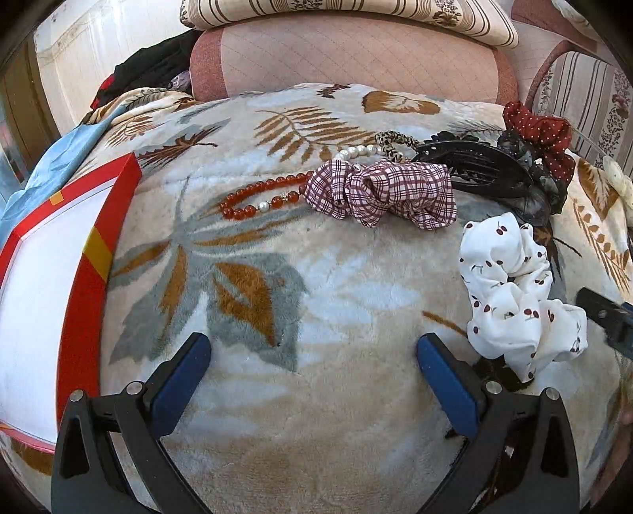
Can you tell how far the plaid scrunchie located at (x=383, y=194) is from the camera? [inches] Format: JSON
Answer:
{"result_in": 4.5}
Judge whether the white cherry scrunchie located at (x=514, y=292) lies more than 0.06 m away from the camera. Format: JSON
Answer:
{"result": true}
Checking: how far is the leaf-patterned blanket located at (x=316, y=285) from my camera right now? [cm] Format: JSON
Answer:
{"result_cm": 12.4}
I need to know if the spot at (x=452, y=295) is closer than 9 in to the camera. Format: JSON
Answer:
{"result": true}
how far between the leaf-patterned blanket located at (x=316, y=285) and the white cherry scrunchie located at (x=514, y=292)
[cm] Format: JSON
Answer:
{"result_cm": 9.7}
